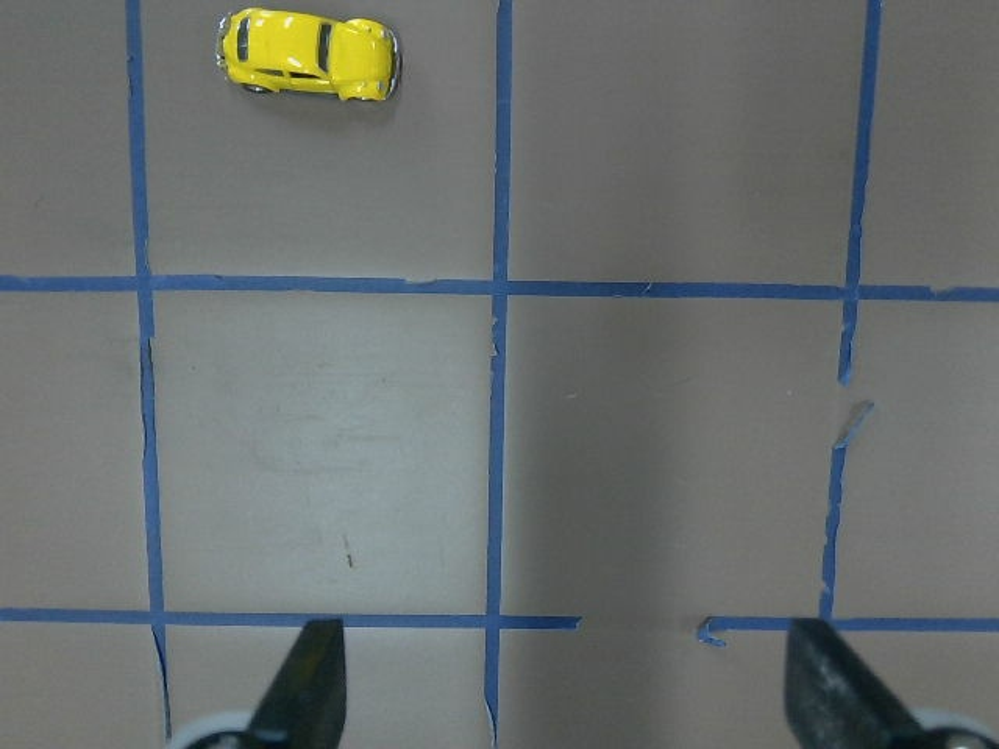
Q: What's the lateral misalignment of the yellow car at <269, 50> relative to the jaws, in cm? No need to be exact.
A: Estimate: 16 centimeters to the left.
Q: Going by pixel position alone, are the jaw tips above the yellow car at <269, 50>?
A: No.
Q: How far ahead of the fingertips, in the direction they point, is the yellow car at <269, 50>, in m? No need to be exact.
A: I'd say 0.31 meters.
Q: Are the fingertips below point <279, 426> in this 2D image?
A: Yes.
